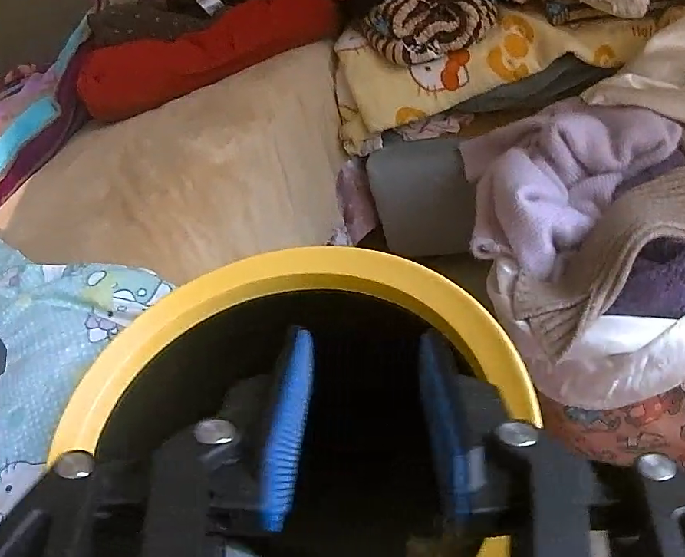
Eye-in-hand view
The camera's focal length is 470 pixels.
> What's the depth of the spot at x=231, y=479 in this frame in mm? Just the number.
73
> Going by depth from the camera, is the spot at x=143, y=179 the nearer one relative to the spot at x=663, y=301? True or false?
false
> Which is closer to the camera if you compare the spot at x=363, y=115 and the spot at x=623, y=327?
spot at x=623, y=327
> Which sits in front relative to the camera, the spot at x=452, y=229 or the spot at x=642, y=410?
spot at x=642, y=410
> How much is the distance from the spot at x=452, y=229 to the spot at x=663, y=301 in mm? Just the number.
466
> The spot at x=623, y=327 and the spot at x=363, y=115: distance in mm? Just the number.
551
